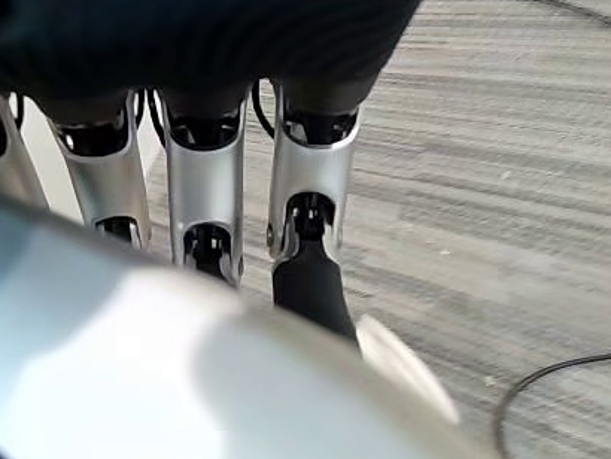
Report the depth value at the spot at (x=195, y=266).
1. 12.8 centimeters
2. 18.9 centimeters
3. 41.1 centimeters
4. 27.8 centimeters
1.

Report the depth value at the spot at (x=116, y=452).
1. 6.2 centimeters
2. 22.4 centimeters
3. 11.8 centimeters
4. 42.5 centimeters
1.

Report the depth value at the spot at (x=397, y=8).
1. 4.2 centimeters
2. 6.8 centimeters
2.

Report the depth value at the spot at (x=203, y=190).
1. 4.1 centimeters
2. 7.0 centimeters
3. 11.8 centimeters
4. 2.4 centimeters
3.

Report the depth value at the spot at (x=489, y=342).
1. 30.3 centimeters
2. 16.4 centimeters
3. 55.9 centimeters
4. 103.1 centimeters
3.

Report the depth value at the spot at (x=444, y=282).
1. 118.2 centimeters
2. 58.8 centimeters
2.

